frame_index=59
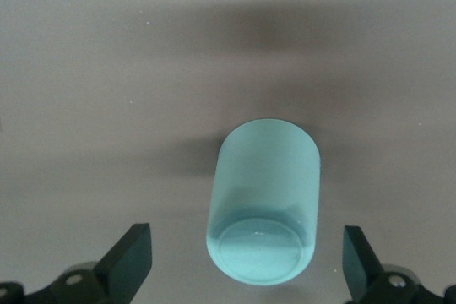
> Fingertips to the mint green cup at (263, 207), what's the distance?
approximately 1.7 centimetres
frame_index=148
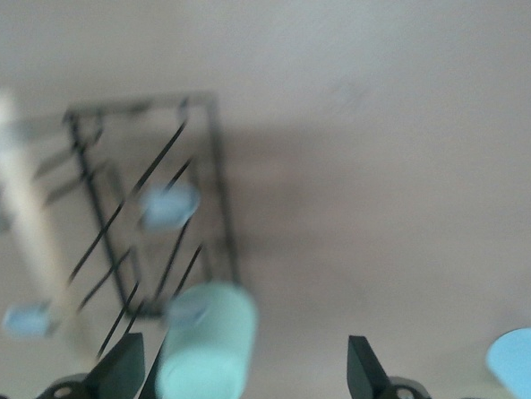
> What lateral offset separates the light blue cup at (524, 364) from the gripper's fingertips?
28.1 centimetres right
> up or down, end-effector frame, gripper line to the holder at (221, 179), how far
7.5 centimetres up
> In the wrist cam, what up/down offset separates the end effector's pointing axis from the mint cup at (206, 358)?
3.8 centimetres down
